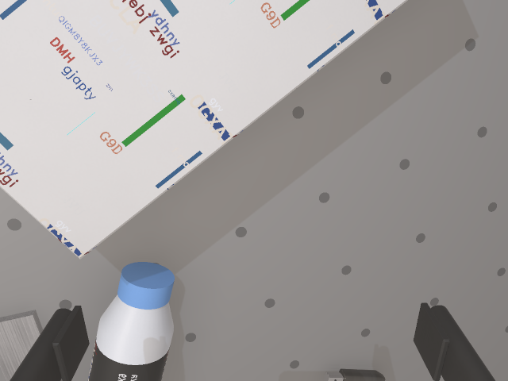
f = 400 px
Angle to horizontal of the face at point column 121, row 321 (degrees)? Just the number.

39

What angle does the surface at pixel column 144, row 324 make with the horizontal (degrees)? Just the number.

23

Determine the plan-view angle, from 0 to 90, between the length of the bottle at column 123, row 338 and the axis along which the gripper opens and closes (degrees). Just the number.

74

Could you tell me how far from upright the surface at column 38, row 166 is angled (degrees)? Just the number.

90

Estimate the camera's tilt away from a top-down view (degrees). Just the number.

21

